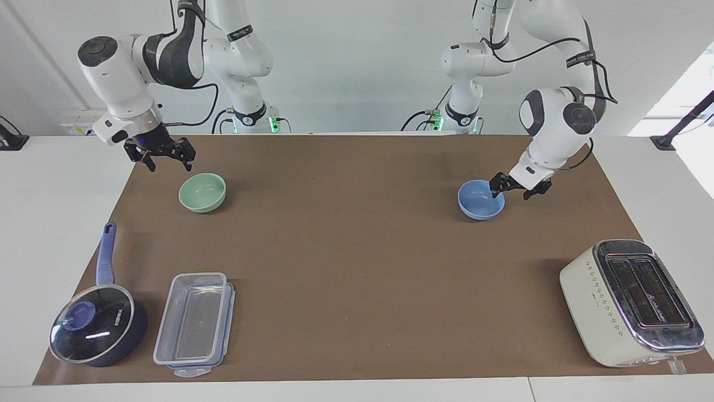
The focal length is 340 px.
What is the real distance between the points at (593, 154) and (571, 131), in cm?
66.3
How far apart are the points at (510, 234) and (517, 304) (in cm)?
21.2
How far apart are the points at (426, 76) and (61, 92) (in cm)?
186.7
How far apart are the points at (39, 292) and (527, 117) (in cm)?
129.0
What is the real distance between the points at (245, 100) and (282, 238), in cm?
54.4
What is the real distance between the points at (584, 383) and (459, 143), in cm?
78.3
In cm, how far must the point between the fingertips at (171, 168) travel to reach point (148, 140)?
14.6
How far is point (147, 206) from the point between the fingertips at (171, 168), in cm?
24.1
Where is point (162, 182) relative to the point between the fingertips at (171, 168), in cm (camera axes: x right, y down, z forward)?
-14.1, 2.5, 20.8
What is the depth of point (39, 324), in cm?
84.0
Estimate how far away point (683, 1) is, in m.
1.53
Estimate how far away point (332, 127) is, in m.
2.04
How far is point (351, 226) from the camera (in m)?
1.02
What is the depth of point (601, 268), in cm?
77.3
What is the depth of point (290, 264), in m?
0.95
